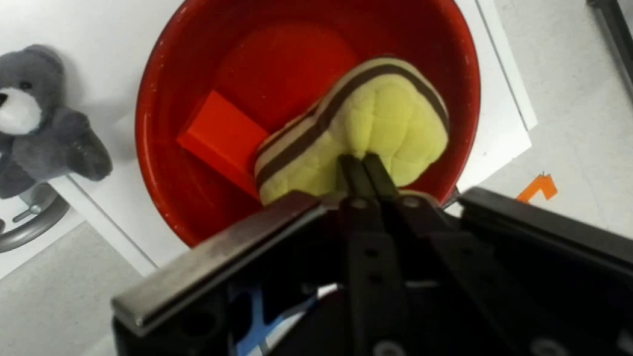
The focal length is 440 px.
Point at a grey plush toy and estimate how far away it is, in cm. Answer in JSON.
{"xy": [46, 141], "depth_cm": 19.1}
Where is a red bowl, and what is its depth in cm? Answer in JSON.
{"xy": [324, 2], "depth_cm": 21.5}
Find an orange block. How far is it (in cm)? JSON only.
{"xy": [223, 137], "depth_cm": 20.9}
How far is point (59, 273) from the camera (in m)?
1.20
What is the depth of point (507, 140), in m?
0.29
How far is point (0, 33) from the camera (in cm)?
20.0
